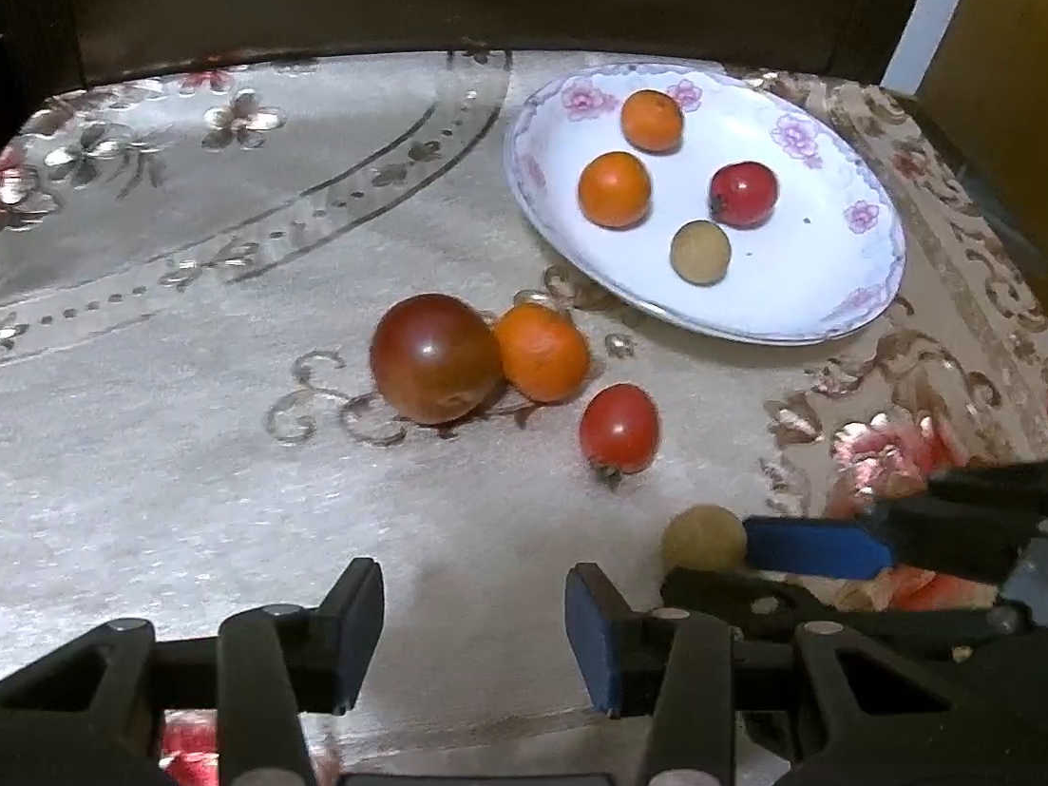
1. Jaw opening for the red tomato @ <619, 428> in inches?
1 inch
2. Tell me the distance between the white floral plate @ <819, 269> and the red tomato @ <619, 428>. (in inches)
6 inches
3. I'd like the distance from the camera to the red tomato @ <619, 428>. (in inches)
9 inches
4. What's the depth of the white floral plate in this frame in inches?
11 inches
